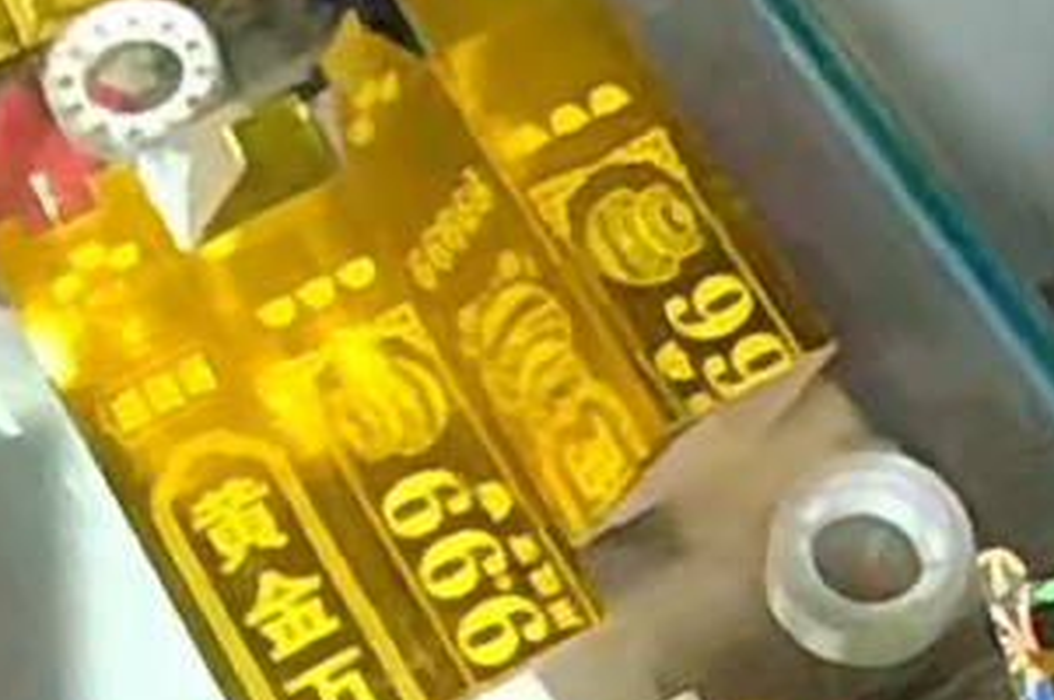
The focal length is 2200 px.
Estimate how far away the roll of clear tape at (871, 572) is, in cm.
47.9
